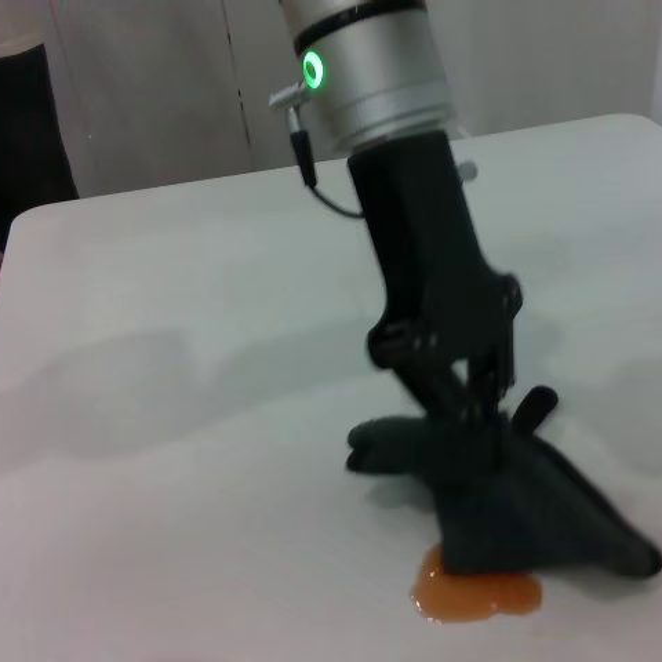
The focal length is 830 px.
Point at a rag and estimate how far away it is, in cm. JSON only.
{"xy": [531, 505], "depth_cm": 34.8}
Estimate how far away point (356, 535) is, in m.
0.389
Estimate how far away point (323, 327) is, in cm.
53.4
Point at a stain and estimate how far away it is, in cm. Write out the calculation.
Location: (477, 595)
Endpoints: (418, 578), (530, 613)
Size in pixels = sqrt((530 - 418)^2 + (613 - 578)^2) = 117 px
Actual size: about 5.0 cm
Distance = focal length * actual size / size in pixels = 830 * 5.0 / 117 = 35.5 cm
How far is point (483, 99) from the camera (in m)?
1.379
